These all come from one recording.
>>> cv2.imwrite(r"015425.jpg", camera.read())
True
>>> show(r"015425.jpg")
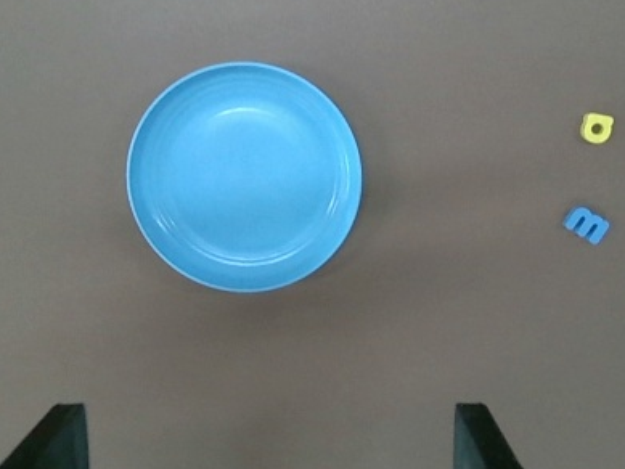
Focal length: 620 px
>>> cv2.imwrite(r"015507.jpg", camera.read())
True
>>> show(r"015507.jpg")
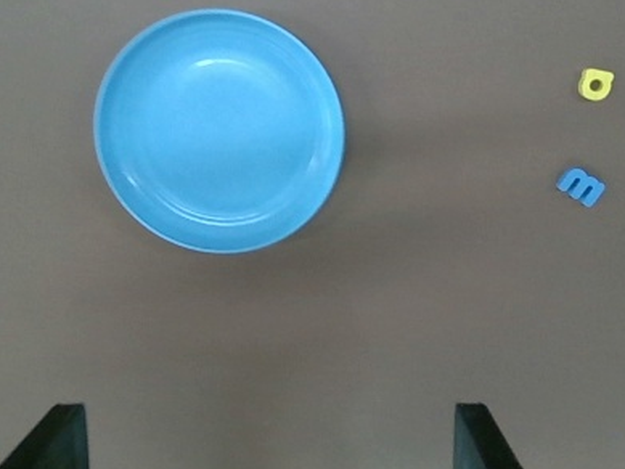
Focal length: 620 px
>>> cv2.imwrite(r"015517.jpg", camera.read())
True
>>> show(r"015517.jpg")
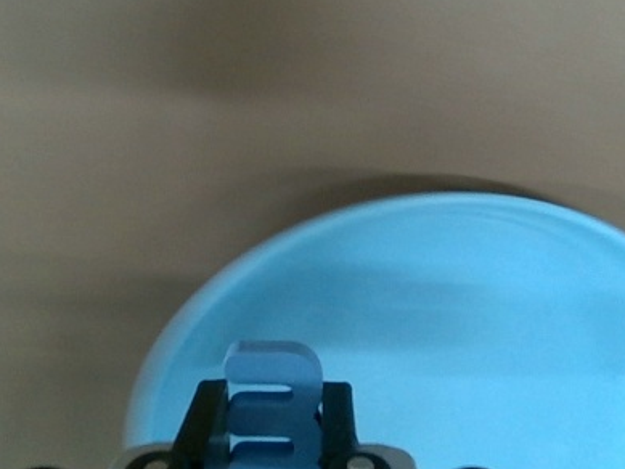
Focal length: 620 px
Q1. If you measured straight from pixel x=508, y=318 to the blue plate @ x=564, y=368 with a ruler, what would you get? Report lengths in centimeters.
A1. 3.2 centimetres

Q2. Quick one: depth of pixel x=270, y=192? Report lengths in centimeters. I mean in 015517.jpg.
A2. 19.7 centimetres

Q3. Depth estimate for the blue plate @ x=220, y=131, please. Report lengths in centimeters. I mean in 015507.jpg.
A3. 50.8 centimetres

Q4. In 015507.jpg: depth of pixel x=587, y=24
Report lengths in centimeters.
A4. 49.0 centimetres

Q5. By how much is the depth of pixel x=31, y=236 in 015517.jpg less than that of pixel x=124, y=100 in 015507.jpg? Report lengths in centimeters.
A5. 28.9 centimetres

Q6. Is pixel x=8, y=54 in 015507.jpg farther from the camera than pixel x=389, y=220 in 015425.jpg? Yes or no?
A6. no

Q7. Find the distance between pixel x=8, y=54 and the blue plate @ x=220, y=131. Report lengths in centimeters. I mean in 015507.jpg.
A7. 18.0 centimetres

